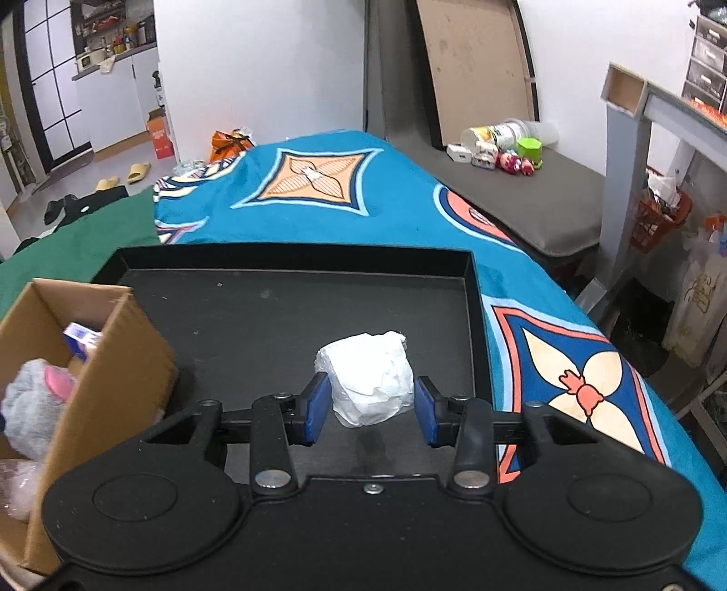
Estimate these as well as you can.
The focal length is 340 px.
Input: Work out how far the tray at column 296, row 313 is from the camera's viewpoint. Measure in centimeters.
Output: ~29.4 centimeters
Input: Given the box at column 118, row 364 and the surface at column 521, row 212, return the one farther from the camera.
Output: the surface at column 521, row 212
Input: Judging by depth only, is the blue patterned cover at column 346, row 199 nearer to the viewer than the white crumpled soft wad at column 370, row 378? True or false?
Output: false
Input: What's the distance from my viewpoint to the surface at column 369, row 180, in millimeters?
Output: ~457 millimeters
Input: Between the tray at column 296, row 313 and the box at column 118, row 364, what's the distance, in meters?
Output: ~0.160 meters
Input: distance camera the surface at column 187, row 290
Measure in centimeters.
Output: ~31.7 centimeters
